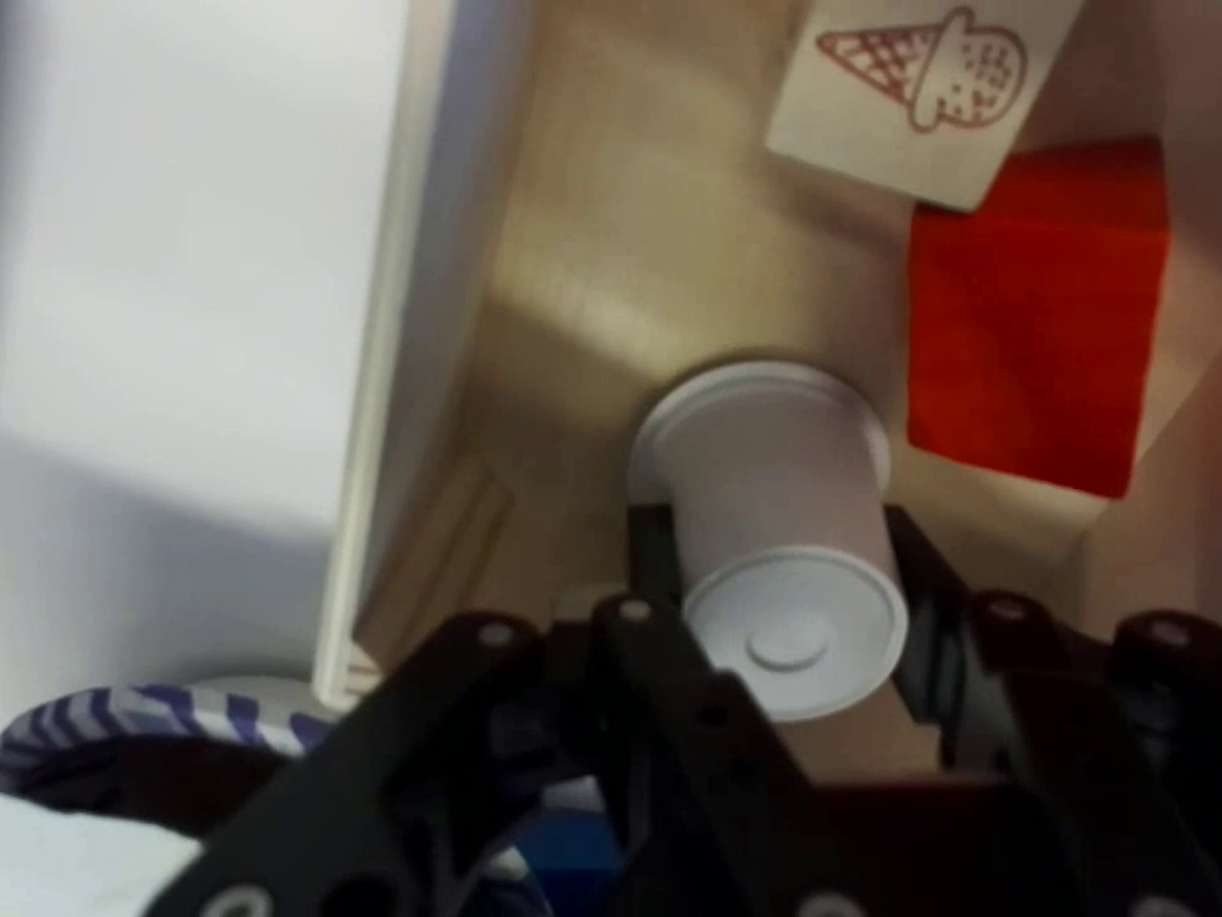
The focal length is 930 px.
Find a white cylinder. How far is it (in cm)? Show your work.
Location: (764, 450)
Edges: (714, 370), (862, 695)
Span in pixels = √((862 − 714)² + (695 − 370)²) = 357 px
Physical span ≈ 6.4 cm
Distance from the camera = focal length × physical span / span in pixels = 930 × 6.4 / 357 = 16.7 cm
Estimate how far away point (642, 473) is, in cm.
17.9
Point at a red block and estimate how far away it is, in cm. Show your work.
Location: (1035, 271)
Edges: (1002, 470), (1053, 151)
Span in pixels = √((1053 − 1002)² + (470 − 151)²) = 323 px
Physical span ≈ 5.0 cm
Distance from the camera = focal length × physical span / span in pixels = 930 × 5.0 / 323 = 14.4 cm
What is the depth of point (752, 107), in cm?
15.2
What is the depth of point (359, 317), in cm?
18.6
